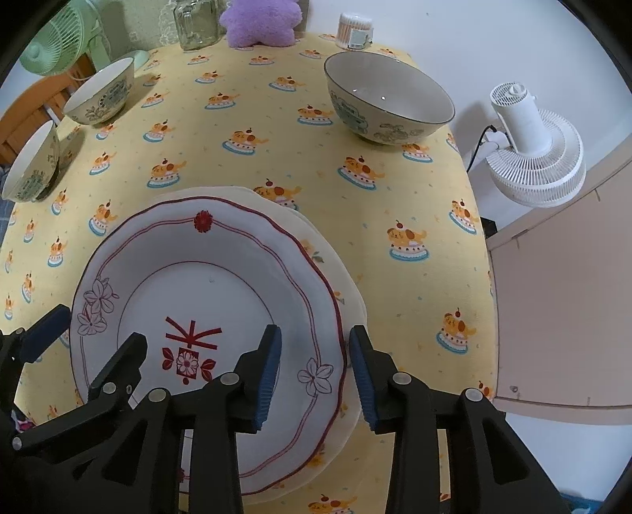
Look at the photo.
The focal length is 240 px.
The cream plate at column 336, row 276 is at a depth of 132 millimeters.
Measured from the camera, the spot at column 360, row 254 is 185 millimeters away.
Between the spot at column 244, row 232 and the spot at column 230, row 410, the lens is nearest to the spot at column 230, row 410.
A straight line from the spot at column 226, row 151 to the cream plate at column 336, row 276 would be 164 millimeters long.
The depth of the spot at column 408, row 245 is 192 millimeters.
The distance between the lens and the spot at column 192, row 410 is 64 millimeters.
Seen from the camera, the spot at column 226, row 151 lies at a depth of 200 millimeters.
